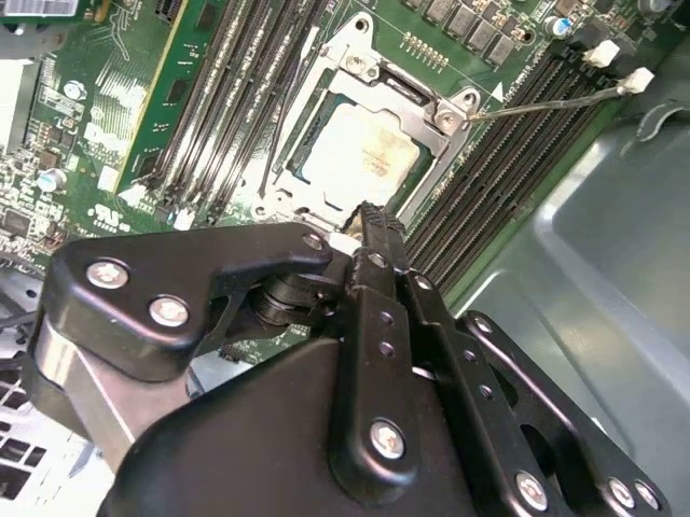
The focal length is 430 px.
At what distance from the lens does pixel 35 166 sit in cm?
19.6

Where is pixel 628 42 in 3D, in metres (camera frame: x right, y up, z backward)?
(0.119, 0.090, -0.177)

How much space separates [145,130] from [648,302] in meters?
0.191

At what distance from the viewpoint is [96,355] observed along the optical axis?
6.7 centimetres

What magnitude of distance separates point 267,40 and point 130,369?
149 millimetres

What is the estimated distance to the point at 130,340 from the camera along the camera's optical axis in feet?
0.209

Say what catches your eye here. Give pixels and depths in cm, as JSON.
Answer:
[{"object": "chip", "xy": [364, 150], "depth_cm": 19.0}, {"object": "cover", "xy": [429, 116], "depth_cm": 18.8}]

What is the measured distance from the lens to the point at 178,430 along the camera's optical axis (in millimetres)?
56

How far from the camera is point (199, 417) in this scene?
0.195 feet

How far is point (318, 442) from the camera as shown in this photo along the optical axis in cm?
6.5

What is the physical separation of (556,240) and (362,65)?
0.386ft

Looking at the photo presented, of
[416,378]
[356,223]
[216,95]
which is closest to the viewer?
[416,378]

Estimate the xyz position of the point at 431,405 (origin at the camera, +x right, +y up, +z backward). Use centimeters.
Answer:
(1.7, -2.9, -8.4)

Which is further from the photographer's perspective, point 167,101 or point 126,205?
point 126,205

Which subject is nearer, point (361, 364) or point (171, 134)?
point (361, 364)

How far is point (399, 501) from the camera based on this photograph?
0.200ft

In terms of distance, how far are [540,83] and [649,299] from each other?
0.099 meters

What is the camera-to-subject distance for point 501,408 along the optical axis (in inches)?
3.18
